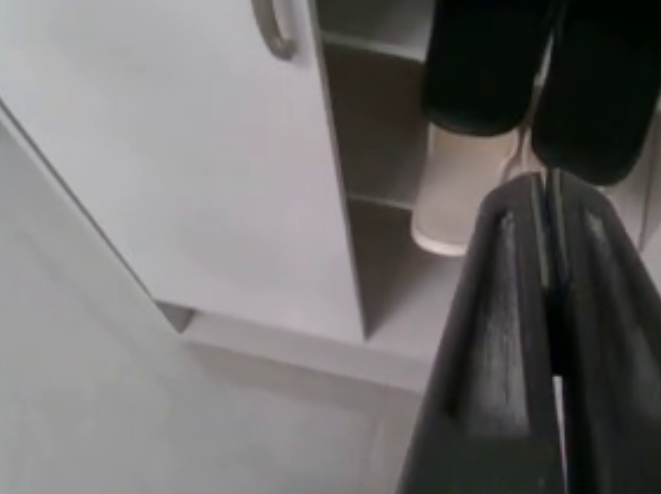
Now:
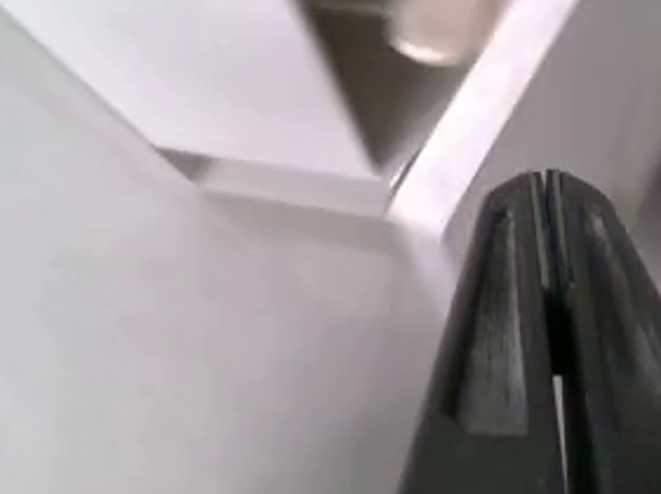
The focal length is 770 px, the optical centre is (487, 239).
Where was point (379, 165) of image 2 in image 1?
[371, 335]
